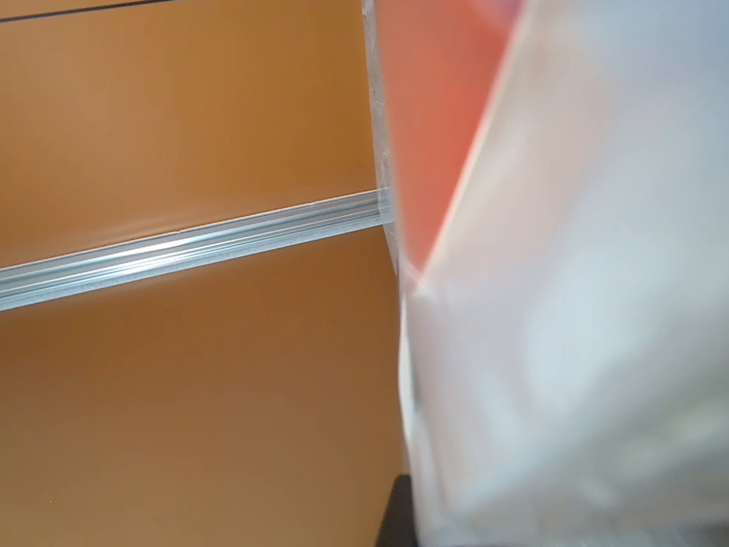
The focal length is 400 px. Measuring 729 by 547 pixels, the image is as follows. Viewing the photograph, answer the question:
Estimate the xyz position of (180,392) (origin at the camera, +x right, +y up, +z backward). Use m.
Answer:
(-0.250, -0.153, -0.603)

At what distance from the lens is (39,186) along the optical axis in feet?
1.822

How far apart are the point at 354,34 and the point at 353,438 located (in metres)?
0.458

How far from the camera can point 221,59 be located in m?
0.449

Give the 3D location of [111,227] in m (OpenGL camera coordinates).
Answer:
(-0.359, 0.063, -0.638)

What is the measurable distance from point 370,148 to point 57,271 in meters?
0.501

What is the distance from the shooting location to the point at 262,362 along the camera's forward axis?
60.5 cm

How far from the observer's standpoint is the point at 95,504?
1.822ft

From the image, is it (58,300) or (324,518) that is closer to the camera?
(324,518)

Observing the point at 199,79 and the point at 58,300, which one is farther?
the point at 58,300

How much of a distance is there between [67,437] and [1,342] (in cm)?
18.6

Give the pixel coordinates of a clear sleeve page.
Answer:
(664, 290)

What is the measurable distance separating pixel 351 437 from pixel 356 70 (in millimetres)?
432

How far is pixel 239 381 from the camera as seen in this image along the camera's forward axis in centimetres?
59.8

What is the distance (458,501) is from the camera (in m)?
0.129

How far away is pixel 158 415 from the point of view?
0.593 meters

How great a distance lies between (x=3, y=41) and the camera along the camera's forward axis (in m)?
0.407

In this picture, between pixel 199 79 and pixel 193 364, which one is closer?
pixel 199 79
